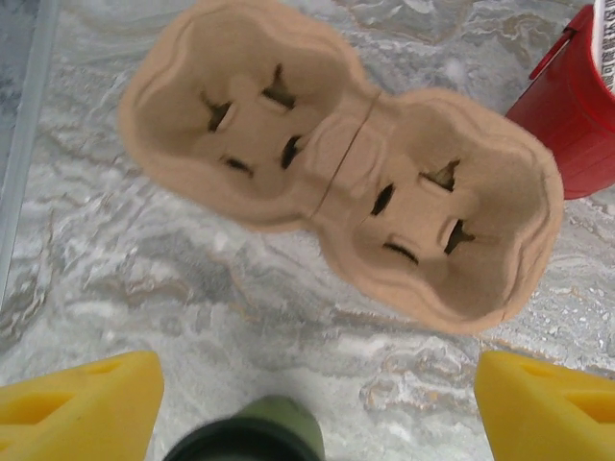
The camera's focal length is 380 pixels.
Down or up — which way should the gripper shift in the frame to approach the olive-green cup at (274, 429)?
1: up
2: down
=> 2
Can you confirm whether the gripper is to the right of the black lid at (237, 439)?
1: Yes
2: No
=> 1
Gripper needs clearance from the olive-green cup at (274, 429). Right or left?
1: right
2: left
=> 1
